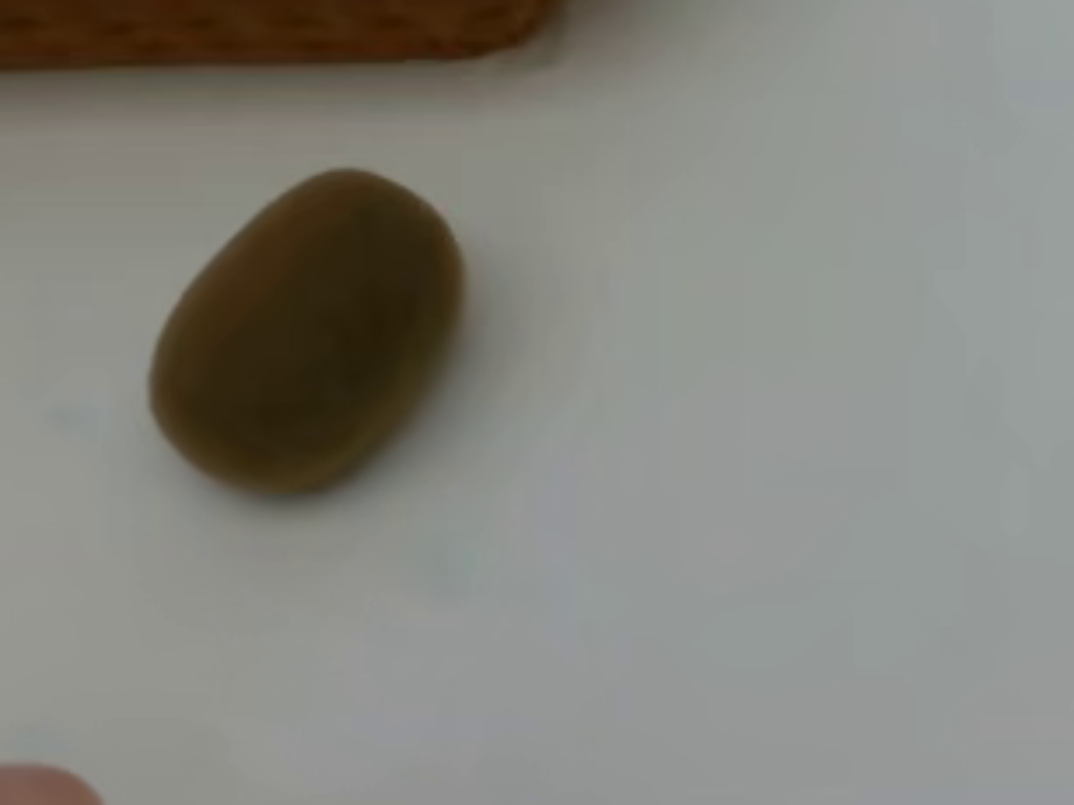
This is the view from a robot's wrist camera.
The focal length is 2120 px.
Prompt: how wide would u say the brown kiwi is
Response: ~7.9 cm.

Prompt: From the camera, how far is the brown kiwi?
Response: ~45.4 cm.

